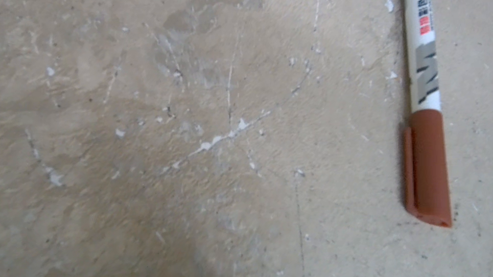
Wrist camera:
Compute the real length of the brown cap at pixel (x=426, y=174).
A: 8.4 cm
B: 2.0 cm
C: 4.1 cm
=> C
Find the depth of the brown cap at pixel (x=426, y=174).
A: 13.0 cm
B: 27.0 cm
=> A
